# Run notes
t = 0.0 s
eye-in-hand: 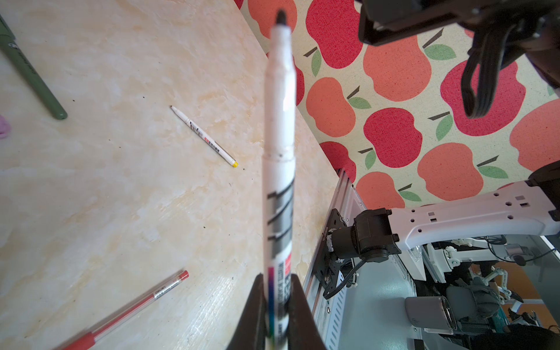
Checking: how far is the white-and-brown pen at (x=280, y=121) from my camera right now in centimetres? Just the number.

5.4

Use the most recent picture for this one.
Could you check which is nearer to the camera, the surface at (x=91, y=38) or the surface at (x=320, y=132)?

surface at (x=91, y=38)

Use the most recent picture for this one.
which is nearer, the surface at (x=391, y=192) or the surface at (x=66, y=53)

surface at (x=66, y=53)

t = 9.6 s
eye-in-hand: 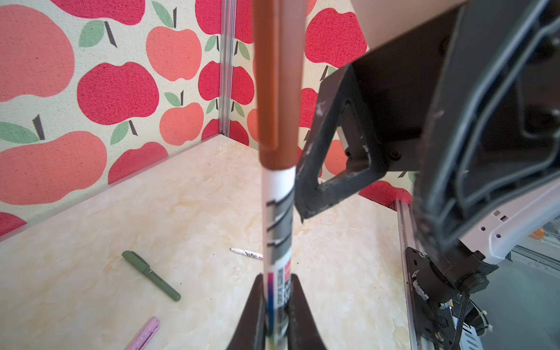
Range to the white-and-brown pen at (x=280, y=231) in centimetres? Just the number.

6.2

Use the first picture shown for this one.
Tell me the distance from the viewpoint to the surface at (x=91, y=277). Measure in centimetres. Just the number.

17.5

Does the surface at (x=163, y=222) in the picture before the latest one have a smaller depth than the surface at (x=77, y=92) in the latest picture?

Yes

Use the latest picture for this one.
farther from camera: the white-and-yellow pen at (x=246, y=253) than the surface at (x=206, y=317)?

Yes

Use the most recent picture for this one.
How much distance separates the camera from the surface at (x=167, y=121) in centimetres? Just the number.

61.4

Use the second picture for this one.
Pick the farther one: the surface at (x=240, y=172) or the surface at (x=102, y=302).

surface at (x=240, y=172)

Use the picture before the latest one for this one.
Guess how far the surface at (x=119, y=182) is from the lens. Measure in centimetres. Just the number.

21.4

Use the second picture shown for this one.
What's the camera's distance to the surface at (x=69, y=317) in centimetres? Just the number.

28.3

